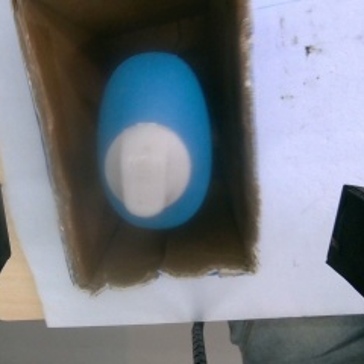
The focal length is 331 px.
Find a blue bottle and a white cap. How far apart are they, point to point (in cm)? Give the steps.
Blue bottle: pixel (155, 114), depth: about 13.1 cm
White cap: pixel (148, 170), depth: about 11.5 cm
Gap across the image: about 2.3 cm
Depth gap = 13.1 - 11.5 = 1.6 cm
Distance = sqrt(gap across the image^2 + depth gap^2) = sqrt(2.3^2 + 1.6^2) = 2.8 cm
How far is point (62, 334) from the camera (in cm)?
120.2
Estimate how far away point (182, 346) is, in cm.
112.2
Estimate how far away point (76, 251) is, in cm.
17.4
